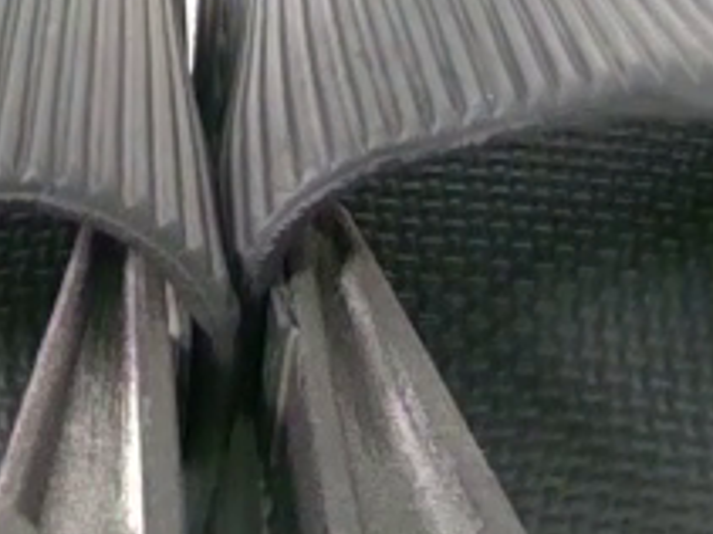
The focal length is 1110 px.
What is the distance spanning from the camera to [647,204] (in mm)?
127

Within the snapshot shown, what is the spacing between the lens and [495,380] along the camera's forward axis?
4.54 inches

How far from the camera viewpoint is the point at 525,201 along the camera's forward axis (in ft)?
0.402

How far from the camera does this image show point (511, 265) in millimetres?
121

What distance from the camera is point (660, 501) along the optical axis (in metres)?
0.115

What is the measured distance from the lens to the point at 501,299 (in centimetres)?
11.9
